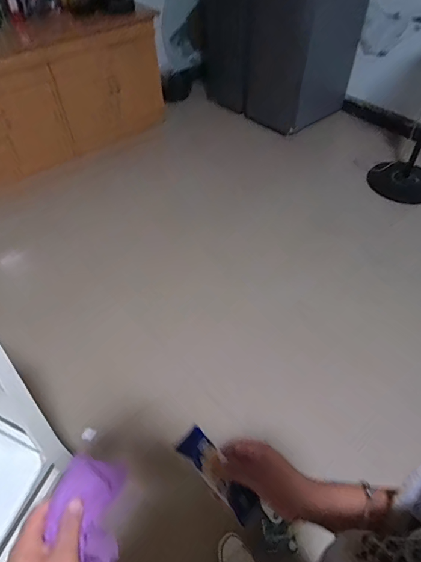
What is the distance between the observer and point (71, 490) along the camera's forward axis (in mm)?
407

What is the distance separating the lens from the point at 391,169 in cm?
223.0

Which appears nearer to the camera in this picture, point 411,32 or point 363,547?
point 363,547

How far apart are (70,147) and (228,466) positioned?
2507 mm

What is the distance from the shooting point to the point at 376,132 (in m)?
2.48

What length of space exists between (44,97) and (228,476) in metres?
2.53

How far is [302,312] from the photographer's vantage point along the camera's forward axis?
230.5 centimetres

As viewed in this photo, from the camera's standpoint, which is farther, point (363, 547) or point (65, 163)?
point (65, 163)

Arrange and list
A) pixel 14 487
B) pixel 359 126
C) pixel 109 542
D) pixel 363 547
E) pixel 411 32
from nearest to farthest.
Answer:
pixel 363 547 < pixel 109 542 < pixel 14 487 < pixel 411 32 < pixel 359 126

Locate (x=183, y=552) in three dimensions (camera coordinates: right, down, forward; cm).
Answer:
(-9.0, 89.3, 121.6)

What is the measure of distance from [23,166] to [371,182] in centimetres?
219.5

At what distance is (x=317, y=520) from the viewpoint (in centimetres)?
40.3

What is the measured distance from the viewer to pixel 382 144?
2390mm

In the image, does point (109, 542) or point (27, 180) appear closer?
point (109, 542)

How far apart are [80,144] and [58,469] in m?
2.11

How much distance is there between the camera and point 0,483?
3.720 feet

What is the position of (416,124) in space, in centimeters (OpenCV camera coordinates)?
(135.1, -102.3, 242.5)

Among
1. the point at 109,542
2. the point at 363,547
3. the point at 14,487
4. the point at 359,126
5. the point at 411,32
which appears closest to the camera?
the point at 363,547

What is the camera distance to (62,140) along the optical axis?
7.991 ft

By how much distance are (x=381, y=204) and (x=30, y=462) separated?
2.28 m

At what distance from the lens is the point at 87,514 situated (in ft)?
1.31

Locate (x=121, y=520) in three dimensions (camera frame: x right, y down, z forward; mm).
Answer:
(-296, 792, 1225)

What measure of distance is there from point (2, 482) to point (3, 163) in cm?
191.1
